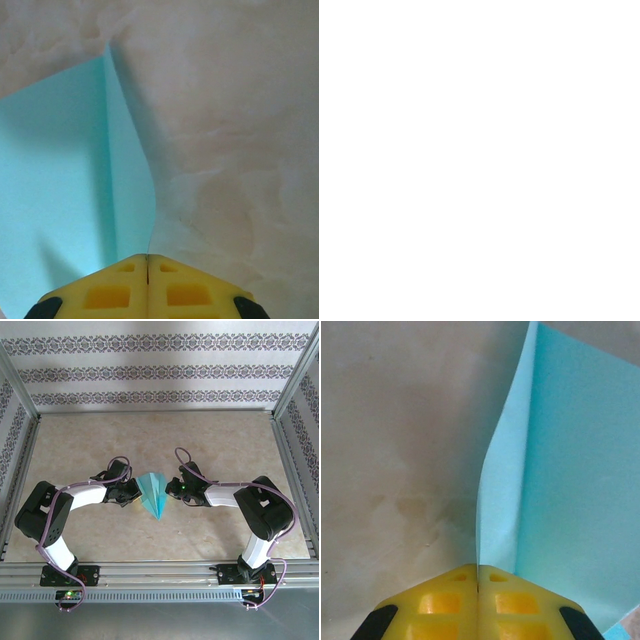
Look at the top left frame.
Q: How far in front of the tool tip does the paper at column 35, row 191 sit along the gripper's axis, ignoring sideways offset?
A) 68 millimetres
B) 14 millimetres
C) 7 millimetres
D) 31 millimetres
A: D
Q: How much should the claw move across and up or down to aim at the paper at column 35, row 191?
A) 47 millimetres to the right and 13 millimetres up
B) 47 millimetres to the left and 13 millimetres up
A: B
